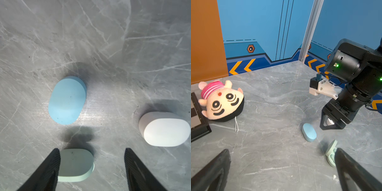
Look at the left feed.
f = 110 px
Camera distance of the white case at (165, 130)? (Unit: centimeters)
13.6
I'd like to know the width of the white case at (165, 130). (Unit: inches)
1.7
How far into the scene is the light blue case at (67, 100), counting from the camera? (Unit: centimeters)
12.8
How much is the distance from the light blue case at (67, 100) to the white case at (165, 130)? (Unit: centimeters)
12.8
